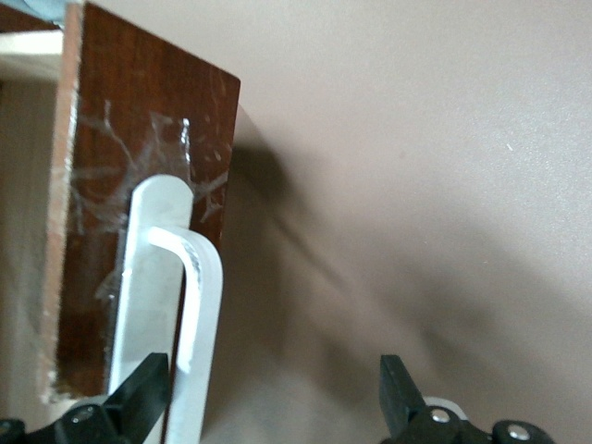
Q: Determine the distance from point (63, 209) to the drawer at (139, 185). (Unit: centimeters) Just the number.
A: 3.1
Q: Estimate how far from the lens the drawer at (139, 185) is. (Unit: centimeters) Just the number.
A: 16.0
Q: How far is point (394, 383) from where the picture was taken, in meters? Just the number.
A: 0.124
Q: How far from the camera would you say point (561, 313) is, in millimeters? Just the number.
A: 211
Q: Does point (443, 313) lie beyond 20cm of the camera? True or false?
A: True.
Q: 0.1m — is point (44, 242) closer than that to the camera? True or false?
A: False.
